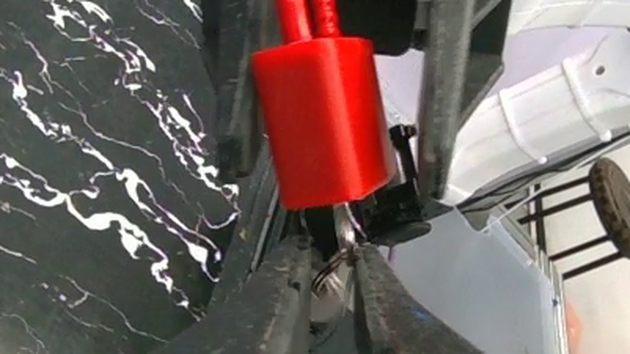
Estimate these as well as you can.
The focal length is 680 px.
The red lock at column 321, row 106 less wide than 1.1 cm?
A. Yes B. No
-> B.
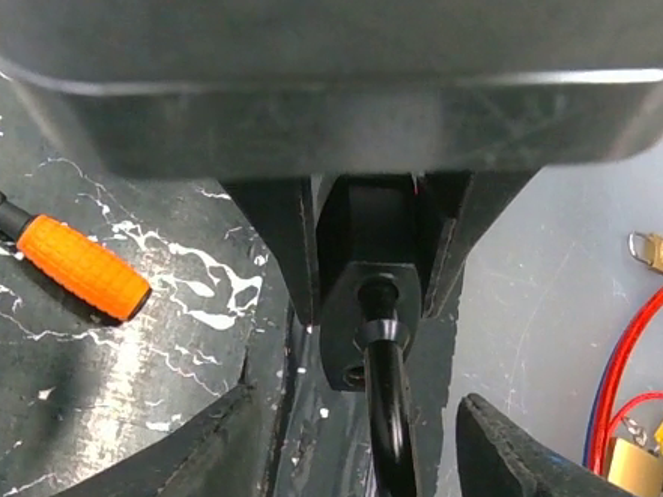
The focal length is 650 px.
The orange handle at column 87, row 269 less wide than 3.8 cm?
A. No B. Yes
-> B.
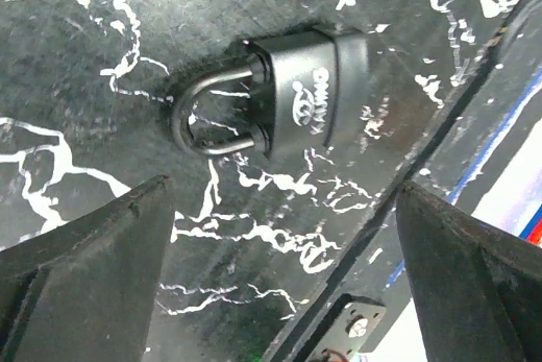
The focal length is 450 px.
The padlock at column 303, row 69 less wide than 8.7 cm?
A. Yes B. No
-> A.
